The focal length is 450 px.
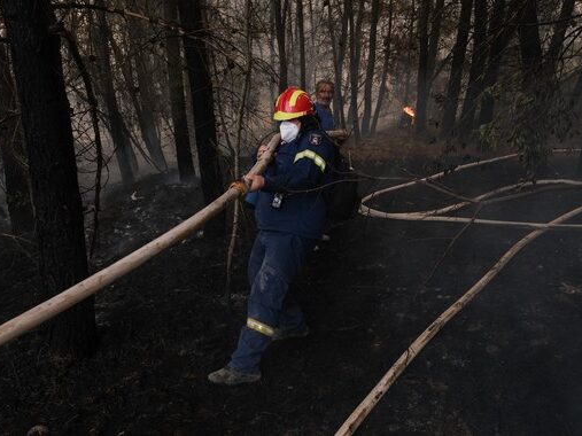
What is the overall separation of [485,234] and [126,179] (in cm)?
836

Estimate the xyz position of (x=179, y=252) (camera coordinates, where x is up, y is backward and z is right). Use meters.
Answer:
(-0.46, -5.80, -1.46)

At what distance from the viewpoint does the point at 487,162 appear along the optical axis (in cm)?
808

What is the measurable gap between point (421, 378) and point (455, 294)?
4.16 ft

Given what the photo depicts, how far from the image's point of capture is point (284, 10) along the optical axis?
10.7 m

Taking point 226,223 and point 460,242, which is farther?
point 226,223

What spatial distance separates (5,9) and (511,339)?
4.48 metres

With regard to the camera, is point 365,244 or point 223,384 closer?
point 223,384

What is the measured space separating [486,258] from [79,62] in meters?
4.41

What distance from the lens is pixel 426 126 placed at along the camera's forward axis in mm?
12238

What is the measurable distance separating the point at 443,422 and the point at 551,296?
193 centimetres

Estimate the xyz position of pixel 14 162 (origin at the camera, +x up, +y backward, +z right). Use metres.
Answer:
(0.84, -6.67, -4.20)

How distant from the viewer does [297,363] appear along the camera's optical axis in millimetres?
3747

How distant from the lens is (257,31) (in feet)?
16.8

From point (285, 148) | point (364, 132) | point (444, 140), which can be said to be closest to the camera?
point (285, 148)

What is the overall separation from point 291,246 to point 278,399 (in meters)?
1.18

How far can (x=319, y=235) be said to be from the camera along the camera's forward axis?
3.75 m

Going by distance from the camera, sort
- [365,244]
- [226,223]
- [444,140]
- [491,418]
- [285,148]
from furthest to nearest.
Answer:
[444,140]
[226,223]
[365,244]
[285,148]
[491,418]

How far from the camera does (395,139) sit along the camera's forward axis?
12.3 m

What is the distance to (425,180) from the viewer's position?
3.39 m

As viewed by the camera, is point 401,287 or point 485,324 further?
point 401,287

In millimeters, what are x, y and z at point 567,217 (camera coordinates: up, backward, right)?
(7, -5416, 3291)

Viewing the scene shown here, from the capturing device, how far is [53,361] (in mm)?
3701
